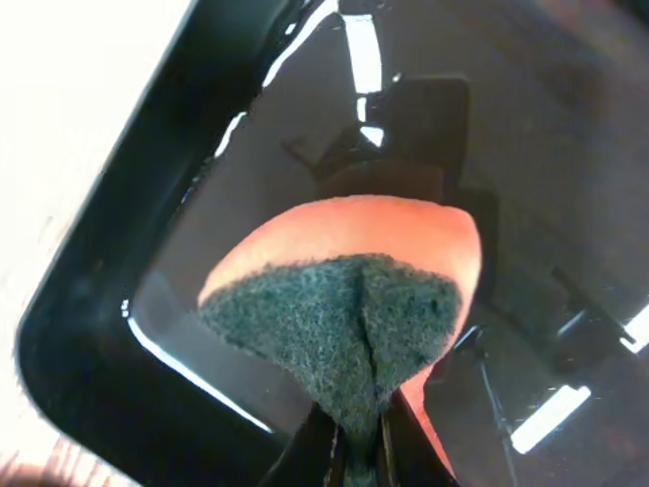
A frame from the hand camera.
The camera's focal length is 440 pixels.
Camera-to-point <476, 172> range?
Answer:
125 millimeters
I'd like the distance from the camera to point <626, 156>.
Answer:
117 millimeters
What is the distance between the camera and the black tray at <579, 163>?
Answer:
120 millimeters
